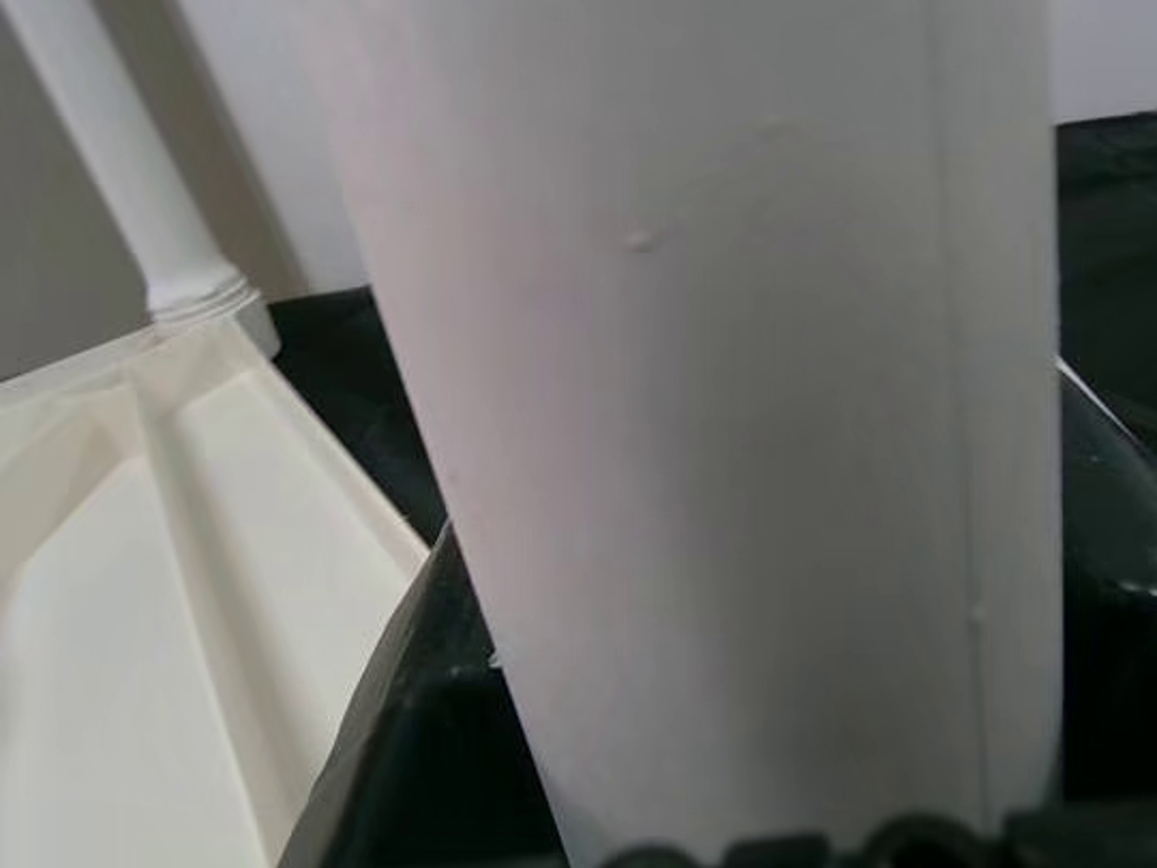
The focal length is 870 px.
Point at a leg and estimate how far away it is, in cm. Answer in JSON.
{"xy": [708, 335], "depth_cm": 5.1}
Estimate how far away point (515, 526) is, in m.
0.06
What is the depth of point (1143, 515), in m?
0.06
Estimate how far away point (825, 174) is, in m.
0.05
